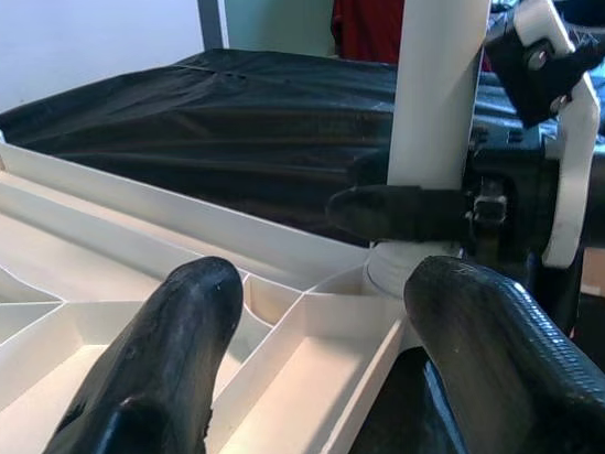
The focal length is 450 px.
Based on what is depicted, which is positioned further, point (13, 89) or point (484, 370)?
point (13, 89)

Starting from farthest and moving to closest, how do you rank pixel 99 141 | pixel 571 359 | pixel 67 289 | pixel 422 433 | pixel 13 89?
pixel 13 89
pixel 99 141
pixel 67 289
pixel 422 433
pixel 571 359

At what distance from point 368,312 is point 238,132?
339 millimetres

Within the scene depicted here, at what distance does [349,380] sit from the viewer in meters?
0.201

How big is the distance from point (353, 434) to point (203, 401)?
120 millimetres

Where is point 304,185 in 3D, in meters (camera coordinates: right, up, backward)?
(0.002, 0.035, -0.382)

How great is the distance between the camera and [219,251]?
0.957 feet

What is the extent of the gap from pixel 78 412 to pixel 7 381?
171mm

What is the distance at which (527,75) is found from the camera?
0.170 metres

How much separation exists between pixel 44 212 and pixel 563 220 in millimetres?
317

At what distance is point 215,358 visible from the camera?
0.084m

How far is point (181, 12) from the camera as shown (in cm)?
85.1

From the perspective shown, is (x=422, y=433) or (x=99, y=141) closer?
(x=422, y=433)

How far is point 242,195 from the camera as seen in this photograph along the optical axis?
0.364 metres

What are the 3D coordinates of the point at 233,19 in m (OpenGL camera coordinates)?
(-0.146, 0.437, -0.936)

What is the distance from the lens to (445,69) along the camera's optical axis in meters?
0.189

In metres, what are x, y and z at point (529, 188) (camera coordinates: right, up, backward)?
(0.095, 0.016, -0.190)

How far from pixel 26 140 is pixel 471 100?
0.451m

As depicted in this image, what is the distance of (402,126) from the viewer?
0.680 feet

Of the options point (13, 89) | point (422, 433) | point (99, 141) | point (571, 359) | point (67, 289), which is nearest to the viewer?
point (571, 359)

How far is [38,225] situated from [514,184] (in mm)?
311

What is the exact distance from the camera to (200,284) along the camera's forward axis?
82mm

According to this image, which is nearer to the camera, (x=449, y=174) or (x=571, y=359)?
(x=571, y=359)
